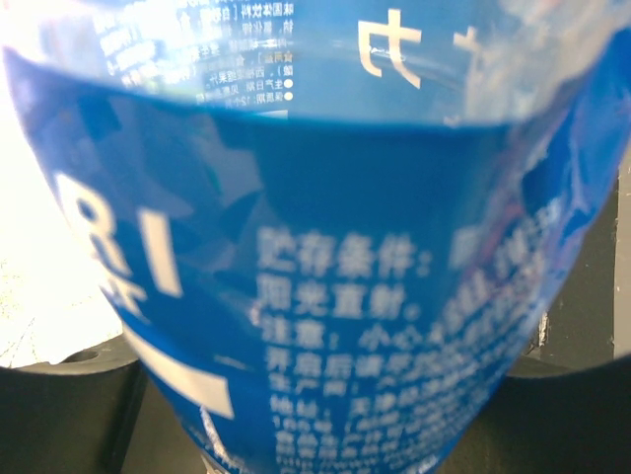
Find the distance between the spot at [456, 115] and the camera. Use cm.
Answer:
The depth is 23.3 cm.
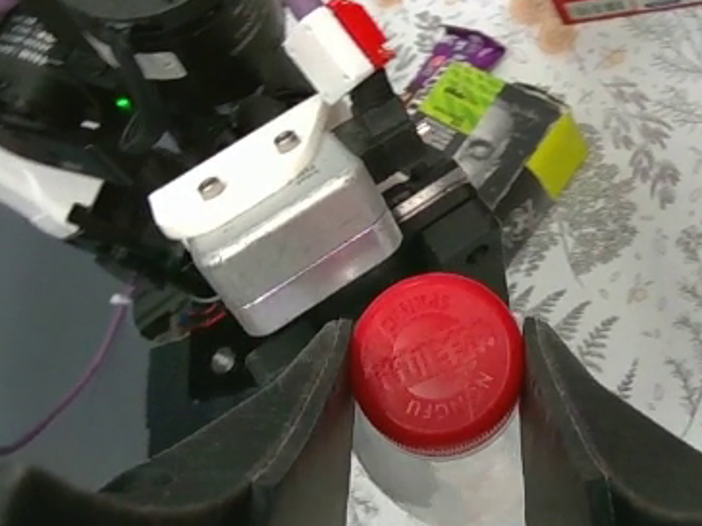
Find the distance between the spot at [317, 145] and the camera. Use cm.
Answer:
The depth is 17.7 cm.
